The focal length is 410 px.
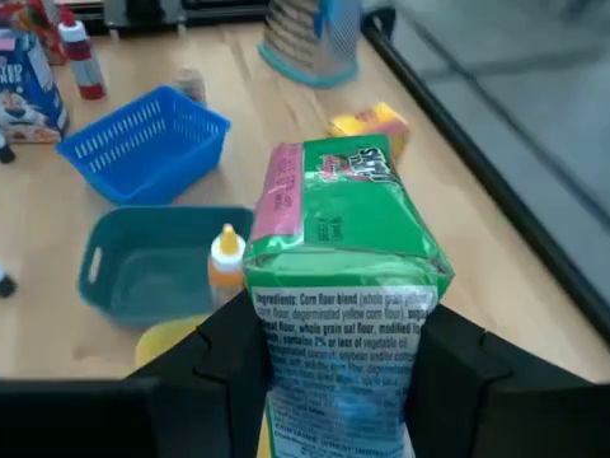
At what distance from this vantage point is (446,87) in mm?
2189

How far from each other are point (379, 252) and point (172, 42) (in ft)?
2.275

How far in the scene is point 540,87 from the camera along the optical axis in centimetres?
228.4

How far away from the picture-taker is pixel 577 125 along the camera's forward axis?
2.084 m

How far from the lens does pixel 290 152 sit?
119 millimetres

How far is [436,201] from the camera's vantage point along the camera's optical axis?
503 millimetres

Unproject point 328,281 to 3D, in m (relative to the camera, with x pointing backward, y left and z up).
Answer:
(-0.079, -0.004, -0.010)

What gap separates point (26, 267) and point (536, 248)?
0.535m

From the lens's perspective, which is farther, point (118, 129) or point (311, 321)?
point (118, 129)

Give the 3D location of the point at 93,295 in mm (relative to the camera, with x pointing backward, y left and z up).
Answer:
(-341, 178, -56)

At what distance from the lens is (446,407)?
0.233 feet

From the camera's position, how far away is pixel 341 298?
0.263 ft

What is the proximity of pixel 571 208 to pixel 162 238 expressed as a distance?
1.815 meters

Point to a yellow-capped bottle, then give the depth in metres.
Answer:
[226, 258], 0.307 metres

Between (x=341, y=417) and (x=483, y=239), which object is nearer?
(x=341, y=417)

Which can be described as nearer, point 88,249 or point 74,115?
point 88,249

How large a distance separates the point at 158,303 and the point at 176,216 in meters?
0.082

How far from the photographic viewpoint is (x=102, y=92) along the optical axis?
1.818ft
